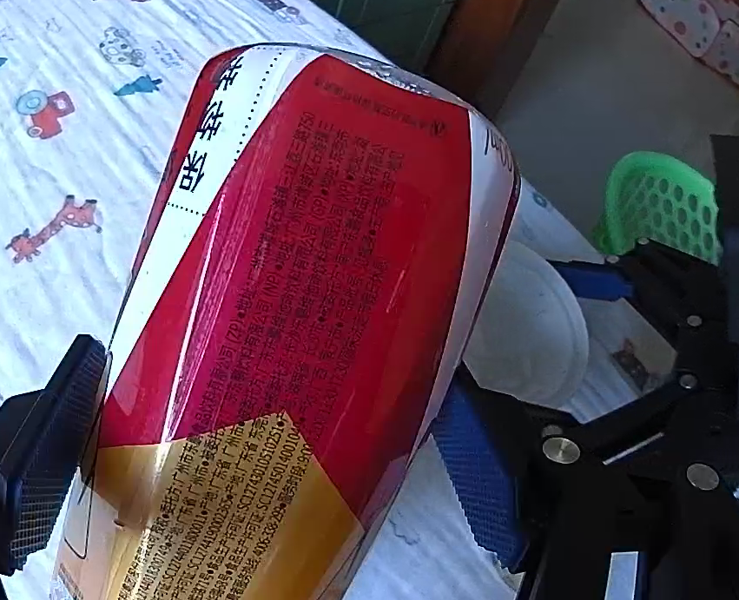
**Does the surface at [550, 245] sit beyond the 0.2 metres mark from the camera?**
Yes.

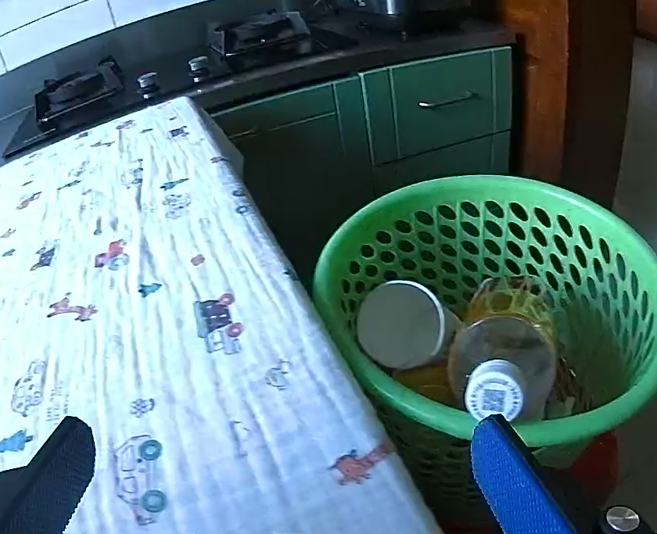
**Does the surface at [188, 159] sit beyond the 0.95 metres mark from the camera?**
No.

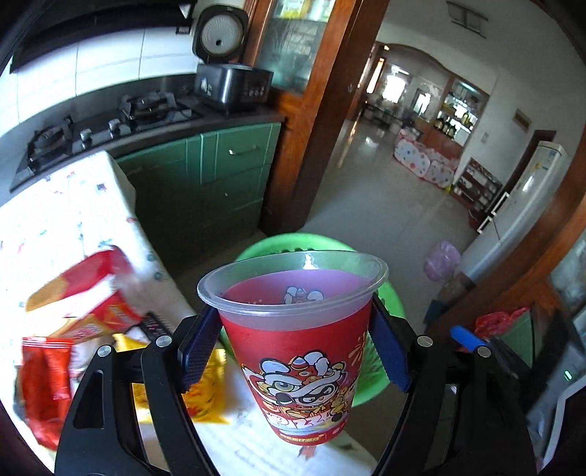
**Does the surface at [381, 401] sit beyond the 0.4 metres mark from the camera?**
Yes.

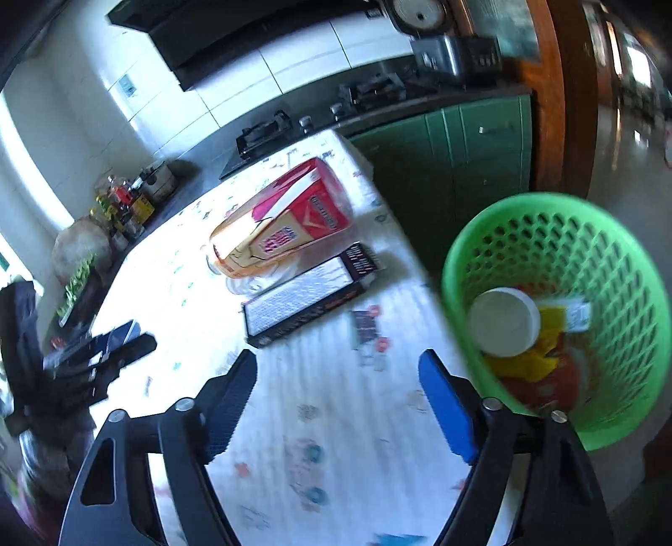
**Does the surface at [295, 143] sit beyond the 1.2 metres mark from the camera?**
No.

